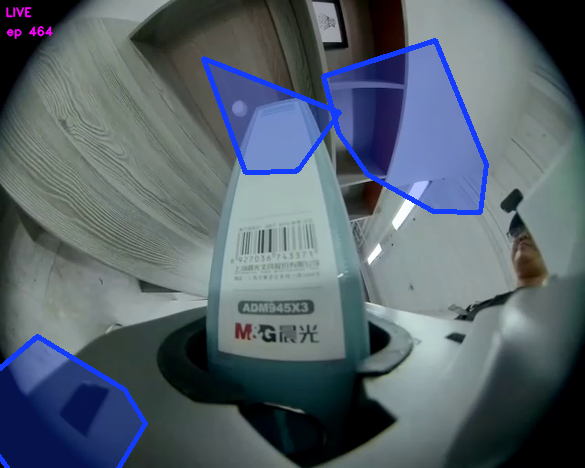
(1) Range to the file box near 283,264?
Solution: 6.7 cm
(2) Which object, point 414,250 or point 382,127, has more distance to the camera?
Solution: Point 414,250
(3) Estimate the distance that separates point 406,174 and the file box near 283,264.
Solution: 94.7 cm
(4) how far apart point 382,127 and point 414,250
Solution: 306.2 cm
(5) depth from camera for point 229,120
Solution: 34.1 cm
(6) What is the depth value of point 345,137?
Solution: 43.8 cm
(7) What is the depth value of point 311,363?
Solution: 4.6 cm
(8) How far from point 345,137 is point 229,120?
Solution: 41.1 cm
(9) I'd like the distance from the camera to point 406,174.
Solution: 63.3 cm
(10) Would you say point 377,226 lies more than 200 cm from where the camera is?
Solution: Yes
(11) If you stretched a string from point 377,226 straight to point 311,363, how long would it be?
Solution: 436.4 cm
